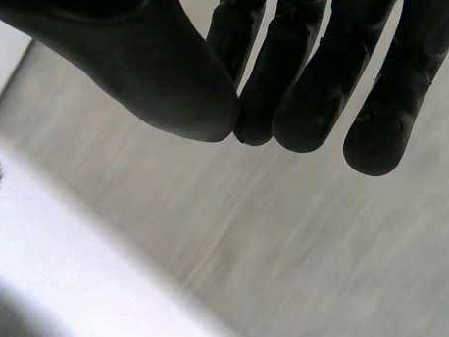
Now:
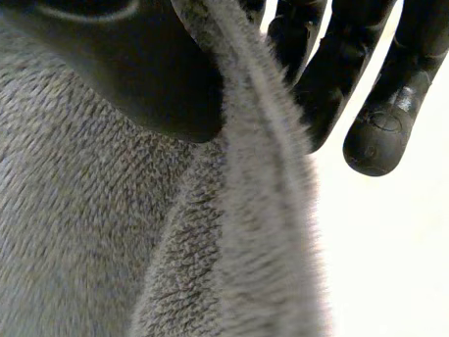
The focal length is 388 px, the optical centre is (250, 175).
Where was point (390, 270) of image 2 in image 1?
out of view
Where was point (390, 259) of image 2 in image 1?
out of view
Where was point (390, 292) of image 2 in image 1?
out of view
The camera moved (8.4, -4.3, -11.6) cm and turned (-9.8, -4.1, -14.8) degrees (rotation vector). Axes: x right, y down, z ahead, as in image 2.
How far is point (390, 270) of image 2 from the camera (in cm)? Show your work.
Match in image 1: out of view, so can't triangulate
Depth by eye ≈ 62.6 cm
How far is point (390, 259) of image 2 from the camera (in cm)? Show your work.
Match in image 1: out of view, so can't triangulate
Depth by eye ≈ 62.8 cm
